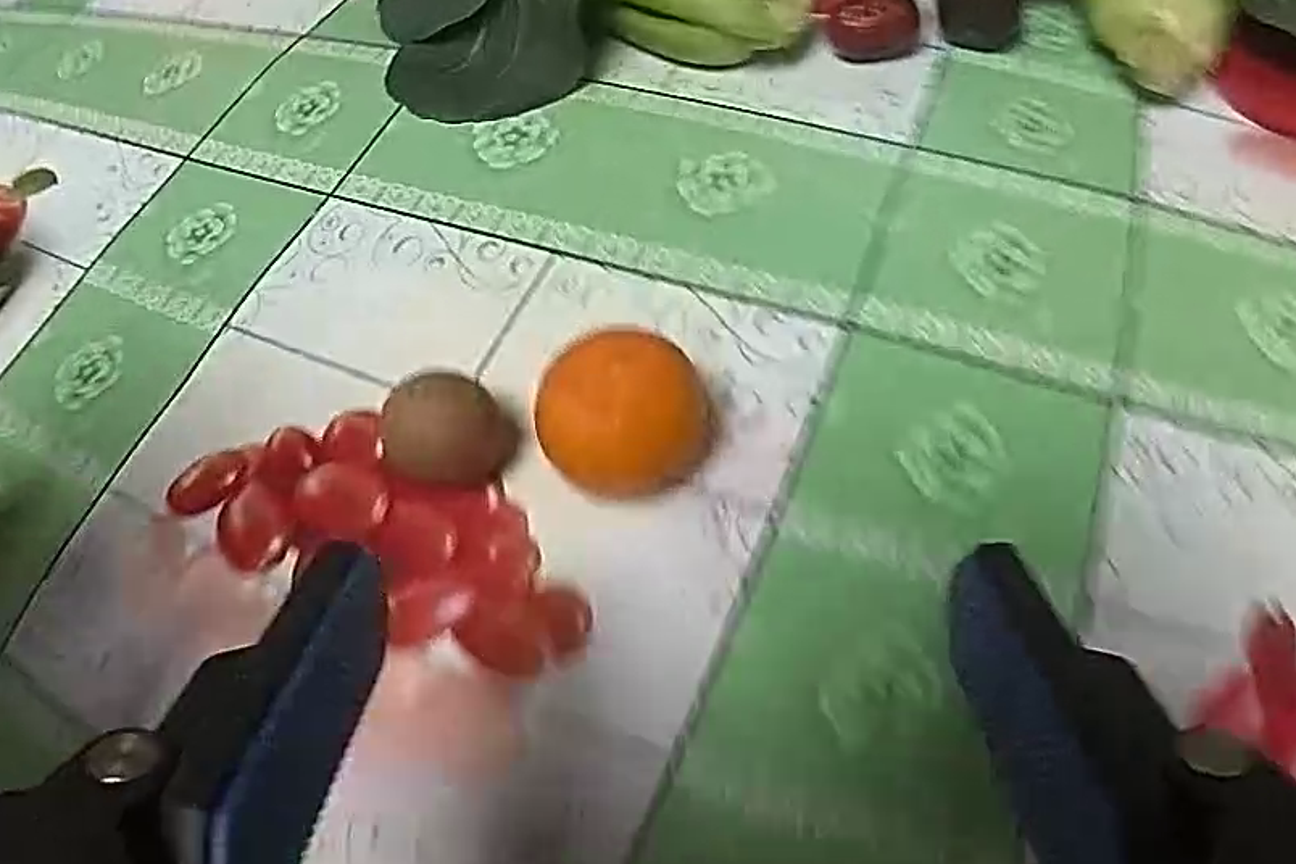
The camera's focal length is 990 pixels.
Someone facing the camera is told to glance toward the brown kiwi. With 12 o'clock straight ahead, should they glance nearer 9 o'clock or 3 o'clock?
3 o'clock

Suppose the brown kiwi and a cup placed at the exact middle of the image trade positions. Which way does the cup travel, left or right?
left

